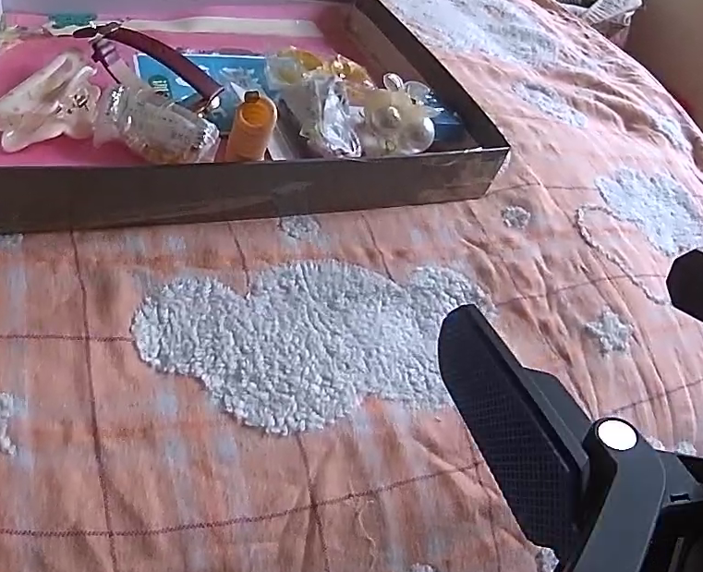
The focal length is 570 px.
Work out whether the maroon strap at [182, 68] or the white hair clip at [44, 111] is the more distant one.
The maroon strap, it's more distant.
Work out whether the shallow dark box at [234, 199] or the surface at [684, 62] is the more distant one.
The surface at [684, 62], it's more distant.
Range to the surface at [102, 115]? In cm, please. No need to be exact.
Around 26 cm.
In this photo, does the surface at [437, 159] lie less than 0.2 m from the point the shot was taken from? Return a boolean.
false
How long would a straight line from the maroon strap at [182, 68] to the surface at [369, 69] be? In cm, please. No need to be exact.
My estimate is 18 cm.
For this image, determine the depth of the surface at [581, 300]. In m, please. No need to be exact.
Estimated at 0.33 m.
